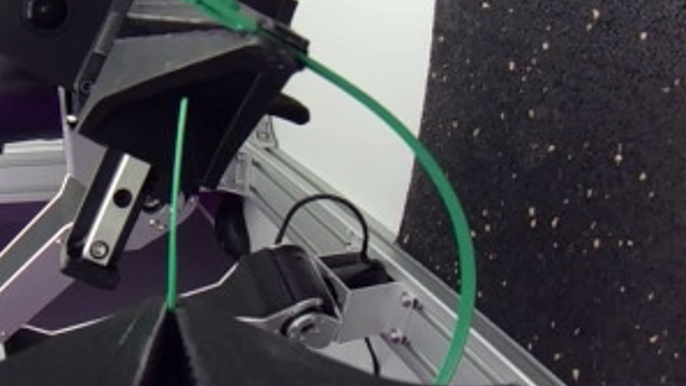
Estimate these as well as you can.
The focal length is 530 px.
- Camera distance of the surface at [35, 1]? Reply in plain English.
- The z-distance from the camera to the surface at [35, 1] is 155 millimeters.
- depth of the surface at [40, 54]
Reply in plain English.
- The surface at [40, 54] appears at a camera distance of 160 millimeters.
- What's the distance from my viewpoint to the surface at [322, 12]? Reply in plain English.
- The camera's distance to the surface at [322, 12] comes out to 627 millimeters.
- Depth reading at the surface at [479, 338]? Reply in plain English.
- Seen from the camera, the surface at [479, 338] lies at a depth of 396 millimeters.
